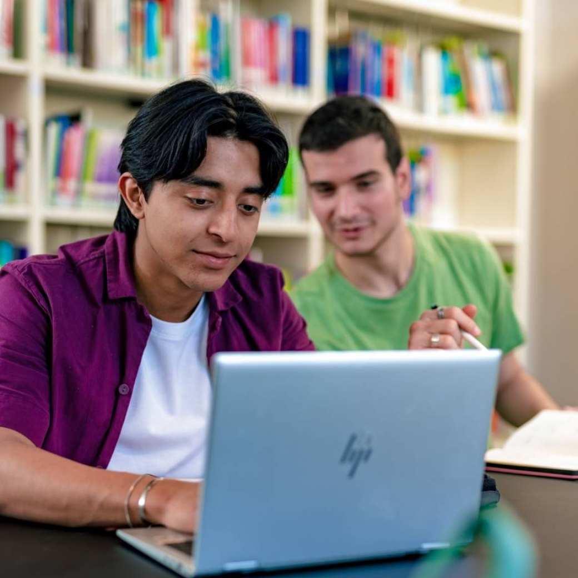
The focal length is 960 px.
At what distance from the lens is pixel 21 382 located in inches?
51.1

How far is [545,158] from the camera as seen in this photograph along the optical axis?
152 inches

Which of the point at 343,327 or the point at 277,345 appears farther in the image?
the point at 343,327

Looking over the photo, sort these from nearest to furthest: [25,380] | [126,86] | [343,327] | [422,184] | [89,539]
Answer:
1. [89,539]
2. [25,380]
3. [343,327]
4. [126,86]
5. [422,184]

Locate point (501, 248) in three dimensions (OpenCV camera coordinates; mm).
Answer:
(840, -162, 3809)

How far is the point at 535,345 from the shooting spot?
3883mm

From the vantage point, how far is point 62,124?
272cm

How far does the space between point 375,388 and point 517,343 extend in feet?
5.09

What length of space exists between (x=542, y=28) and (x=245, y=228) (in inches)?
111

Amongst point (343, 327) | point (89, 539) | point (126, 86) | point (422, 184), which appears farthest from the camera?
point (422, 184)

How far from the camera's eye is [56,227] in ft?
9.75

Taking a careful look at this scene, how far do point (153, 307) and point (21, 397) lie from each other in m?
0.31

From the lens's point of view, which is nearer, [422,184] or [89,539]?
[89,539]

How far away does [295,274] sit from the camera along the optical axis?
10.4ft

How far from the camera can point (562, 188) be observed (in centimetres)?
380

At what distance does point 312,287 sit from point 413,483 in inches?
56.8

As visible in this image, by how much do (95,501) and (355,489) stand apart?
0.32 m

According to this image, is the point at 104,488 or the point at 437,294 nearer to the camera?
the point at 104,488

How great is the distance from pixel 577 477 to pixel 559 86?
269 centimetres

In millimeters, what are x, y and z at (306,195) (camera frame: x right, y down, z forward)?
(58, -307, 3166)

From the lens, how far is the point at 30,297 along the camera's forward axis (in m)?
1.38

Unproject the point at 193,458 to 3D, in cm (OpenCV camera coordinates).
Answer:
(-15, 27, 152)

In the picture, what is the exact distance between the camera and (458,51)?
11.9 feet
